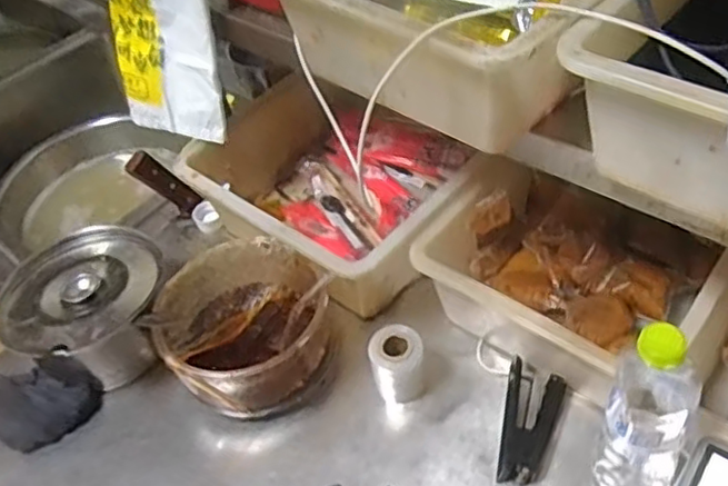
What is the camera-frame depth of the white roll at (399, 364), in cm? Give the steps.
Edges: (395, 323), (395, 404)
True size across the line of sight ≈ 8.3 cm
Apparent size = 404 − 323 = 81 px
Focal length ≈ 710 px
Distance = focal length × true size / apparent size = 710 × 8.3 / 81 = 72.8 cm
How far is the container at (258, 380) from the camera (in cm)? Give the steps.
Edges: (242, 238), (242, 419)
True size across the line of sight ≈ 19.3 cm
Apparent size = 419 − 238 = 181 px
Distance = focal length × true size / apparent size = 710 × 19.3 / 181 = 75.7 cm
